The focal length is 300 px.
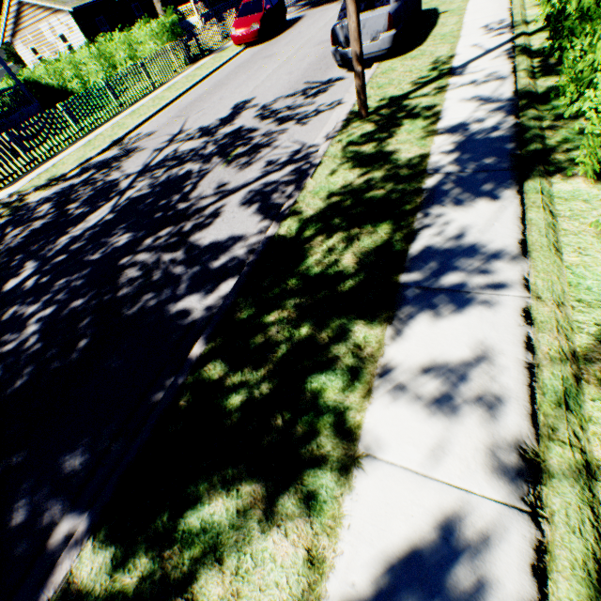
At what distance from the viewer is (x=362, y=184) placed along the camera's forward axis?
4754 mm

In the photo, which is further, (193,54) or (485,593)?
(193,54)

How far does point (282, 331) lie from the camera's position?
333 centimetres

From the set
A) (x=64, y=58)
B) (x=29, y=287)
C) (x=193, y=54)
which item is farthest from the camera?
(x=64, y=58)

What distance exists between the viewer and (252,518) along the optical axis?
228cm

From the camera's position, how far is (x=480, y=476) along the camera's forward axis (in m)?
2.08

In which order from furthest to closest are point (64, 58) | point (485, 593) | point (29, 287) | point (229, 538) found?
point (64, 58) > point (29, 287) > point (229, 538) > point (485, 593)

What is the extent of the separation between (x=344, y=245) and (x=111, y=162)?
9338 mm

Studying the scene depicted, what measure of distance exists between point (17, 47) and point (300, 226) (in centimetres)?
4470

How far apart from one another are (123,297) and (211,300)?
1.67 meters

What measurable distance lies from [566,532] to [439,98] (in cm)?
694

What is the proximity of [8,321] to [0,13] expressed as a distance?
9027 centimetres

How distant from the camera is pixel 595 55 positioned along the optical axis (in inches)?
138

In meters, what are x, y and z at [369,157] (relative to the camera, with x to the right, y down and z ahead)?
(1.20, -2.50, 5.24)

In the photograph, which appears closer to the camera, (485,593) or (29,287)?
(485,593)

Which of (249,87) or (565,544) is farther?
(249,87)

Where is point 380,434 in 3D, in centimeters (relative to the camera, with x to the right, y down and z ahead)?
(65, 108, 241)

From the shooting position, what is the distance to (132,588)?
220cm

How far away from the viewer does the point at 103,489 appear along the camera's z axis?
8.95 ft

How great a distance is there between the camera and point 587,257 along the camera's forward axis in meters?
3.02

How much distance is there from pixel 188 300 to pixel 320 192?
2.72 meters

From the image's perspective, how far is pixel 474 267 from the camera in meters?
3.20

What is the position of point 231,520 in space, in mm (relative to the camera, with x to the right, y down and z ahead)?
(-529, 1687, 2303)
